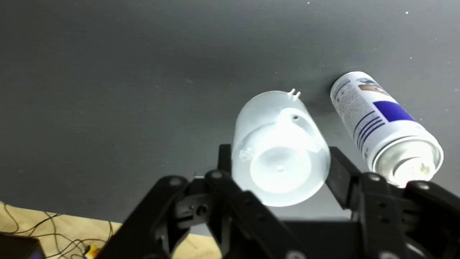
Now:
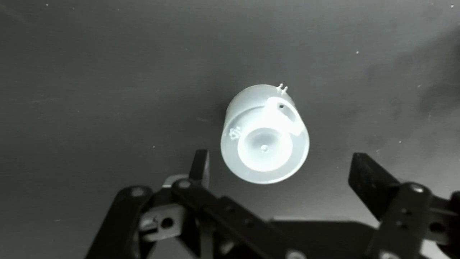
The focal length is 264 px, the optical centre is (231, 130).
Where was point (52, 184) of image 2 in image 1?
[85, 89]
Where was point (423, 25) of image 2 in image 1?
[309, 69]
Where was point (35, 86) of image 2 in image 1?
[97, 30]
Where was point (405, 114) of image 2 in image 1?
hidden
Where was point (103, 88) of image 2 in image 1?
[137, 45]
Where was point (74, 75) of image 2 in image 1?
[123, 32]
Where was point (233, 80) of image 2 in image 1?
[210, 64]
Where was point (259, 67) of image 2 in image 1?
[225, 62]
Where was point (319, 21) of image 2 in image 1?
[261, 50]
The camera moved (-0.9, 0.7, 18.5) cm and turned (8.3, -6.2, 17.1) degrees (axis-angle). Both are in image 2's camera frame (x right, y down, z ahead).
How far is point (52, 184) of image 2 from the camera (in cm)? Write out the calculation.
Same point in image 1: (85, 89)
Lens distortion: small
With the camera's turn undone = (85, 89) rotated by (-8.3, 6.2, -17.1) degrees = (120, 166)
Disparity in x = 120 − 52 = 68 px
Pixels from centre = 120 − 231 = -111 px
Depth = (focal length × move right − pixels from centre × move ahead) ÷ disparity = (264 × (-0.9) − (-111) × 18.5) ÷ 68 = (-237.6 − (-2053.5)) ÷ 68 = 1815.9 ÷ 68 = 26.7 cm
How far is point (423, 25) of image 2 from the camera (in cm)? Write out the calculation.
Same point in image 1: (309, 69)
Lens distortion: small
With the camera's turn undone = (309, 69) rotated by (-8.3, 6.2, -17.1) degrees = (322, 82)
Disparity in x = 322 − 423 = -101 px
Pixels from centre = 322 − 231 = 91 px
Depth = (focal length × move right − pixels from centre × move ahead) ÷ disparity = (264 × (-0.9) − 91 × 18.5) ÷ (-101) = (-237.6 − 1683.5) ÷ (-101) = -1921.1 ÷ (-101) = 19.0 cm
